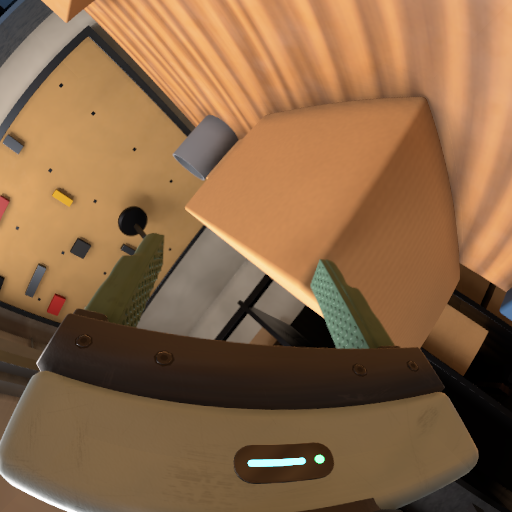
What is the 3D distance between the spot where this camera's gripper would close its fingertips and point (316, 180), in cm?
11.4

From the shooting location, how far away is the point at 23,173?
1.118m

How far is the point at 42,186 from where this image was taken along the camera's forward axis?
124.8cm

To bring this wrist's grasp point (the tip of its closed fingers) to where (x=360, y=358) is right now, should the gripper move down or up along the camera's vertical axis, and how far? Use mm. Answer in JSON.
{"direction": "down", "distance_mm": 26}

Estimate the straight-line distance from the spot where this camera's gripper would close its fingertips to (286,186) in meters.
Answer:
0.121

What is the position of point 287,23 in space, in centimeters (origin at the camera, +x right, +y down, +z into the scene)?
(3.4, -25.1, 20.4)

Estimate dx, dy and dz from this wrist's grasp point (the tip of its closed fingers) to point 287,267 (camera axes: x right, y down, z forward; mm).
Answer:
(31, 5, 34)

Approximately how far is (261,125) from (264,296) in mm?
2418

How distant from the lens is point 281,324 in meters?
1.994

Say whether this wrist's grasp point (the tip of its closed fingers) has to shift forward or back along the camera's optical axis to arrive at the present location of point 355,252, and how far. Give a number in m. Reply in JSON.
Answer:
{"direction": "forward", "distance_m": 0.036}

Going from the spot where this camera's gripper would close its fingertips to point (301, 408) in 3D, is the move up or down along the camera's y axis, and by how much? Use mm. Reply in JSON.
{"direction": "down", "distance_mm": 30}

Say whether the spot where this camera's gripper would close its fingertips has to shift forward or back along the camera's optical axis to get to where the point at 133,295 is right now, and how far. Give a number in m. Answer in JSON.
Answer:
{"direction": "back", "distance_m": 0.060}

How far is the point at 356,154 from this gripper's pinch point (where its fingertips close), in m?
0.139

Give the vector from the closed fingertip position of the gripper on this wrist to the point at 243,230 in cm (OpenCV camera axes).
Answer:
(-0.4, -2.8, 9.9)

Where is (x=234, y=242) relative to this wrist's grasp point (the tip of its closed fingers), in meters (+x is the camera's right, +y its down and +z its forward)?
(-0.013, -0.016, 0.102)

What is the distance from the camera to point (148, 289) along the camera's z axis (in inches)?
4.55

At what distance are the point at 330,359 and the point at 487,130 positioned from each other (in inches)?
10.08

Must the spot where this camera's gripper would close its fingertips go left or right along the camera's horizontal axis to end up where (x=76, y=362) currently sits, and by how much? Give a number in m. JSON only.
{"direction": "left", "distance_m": 0.032}

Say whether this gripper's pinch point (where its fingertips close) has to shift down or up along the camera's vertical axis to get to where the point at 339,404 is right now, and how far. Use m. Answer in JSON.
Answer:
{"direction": "down", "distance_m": 0.031}

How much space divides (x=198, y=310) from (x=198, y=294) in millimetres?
239
